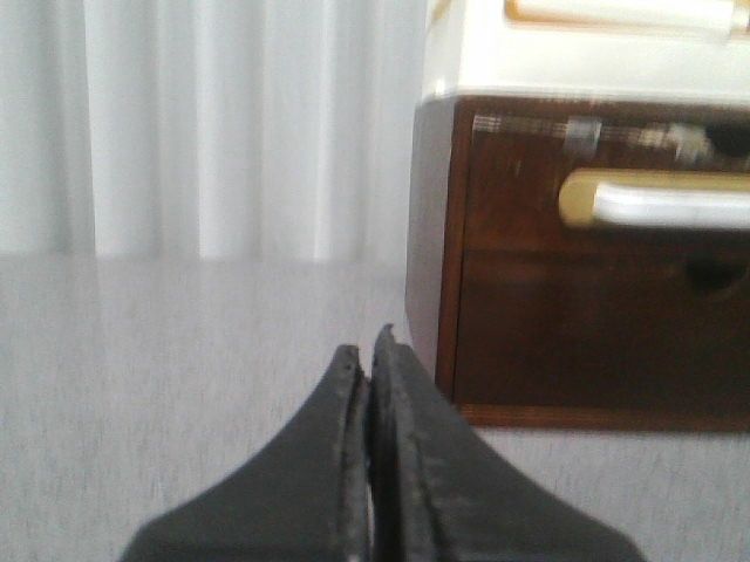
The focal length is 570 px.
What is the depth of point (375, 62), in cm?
74.4
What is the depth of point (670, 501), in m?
0.32
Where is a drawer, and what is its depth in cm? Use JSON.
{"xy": [628, 333], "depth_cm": 37.0}
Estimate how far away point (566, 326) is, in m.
0.37
